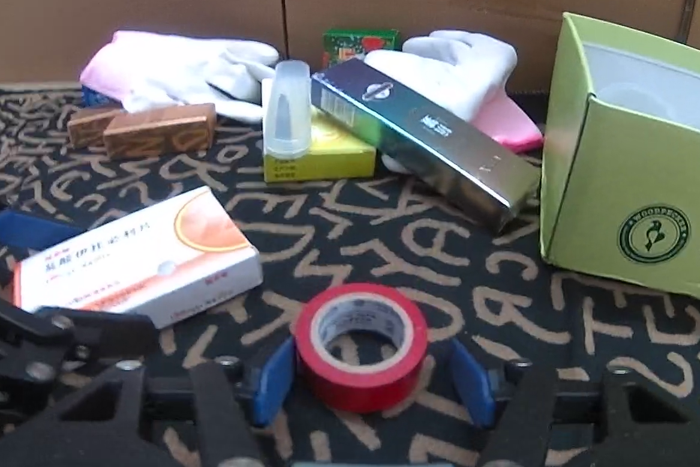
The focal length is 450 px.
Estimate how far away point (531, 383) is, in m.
0.085
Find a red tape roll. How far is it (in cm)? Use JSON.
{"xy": [369, 387], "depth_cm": 13.2}
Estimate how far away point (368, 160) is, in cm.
25.8
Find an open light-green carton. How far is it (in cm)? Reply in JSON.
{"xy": [669, 204], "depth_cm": 15.6}
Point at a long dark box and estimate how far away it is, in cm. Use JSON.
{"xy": [417, 138], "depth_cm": 23.3}
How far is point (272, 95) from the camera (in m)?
0.296
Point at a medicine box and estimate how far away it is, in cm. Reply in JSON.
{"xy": [141, 258], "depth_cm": 17.1}
